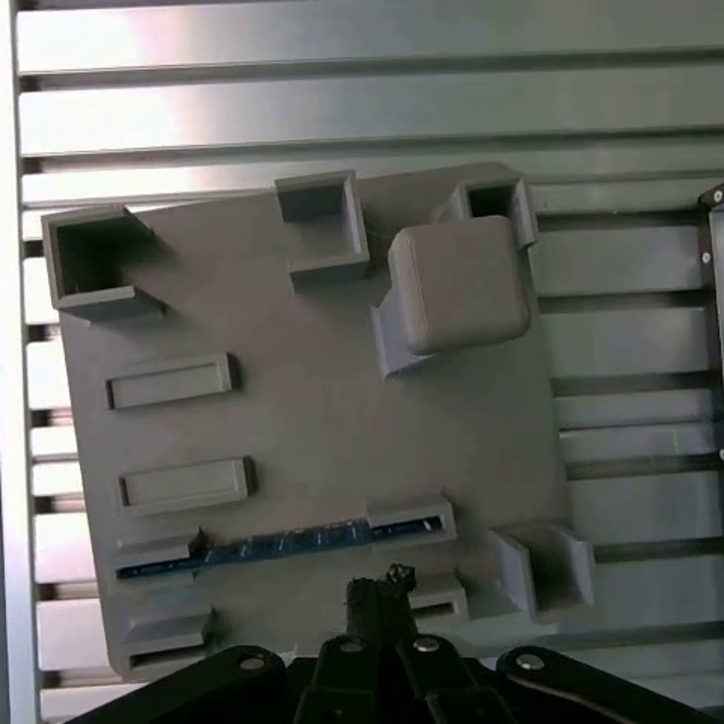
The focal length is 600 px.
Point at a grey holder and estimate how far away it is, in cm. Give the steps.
Position in the image: (545, 561)
Edges: (499, 578), (593, 565)
Apparent size = √((593 − 499)² + (578 − 565)²) = 95 px
Physical size ≈ 4.0 cm
Distance = focal length × physical size ÷ apparent size = 600 × 4.0 ÷ 95 = 25.3 cm
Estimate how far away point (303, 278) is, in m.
0.25
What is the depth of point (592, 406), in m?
0.28
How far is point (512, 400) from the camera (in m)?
0.27
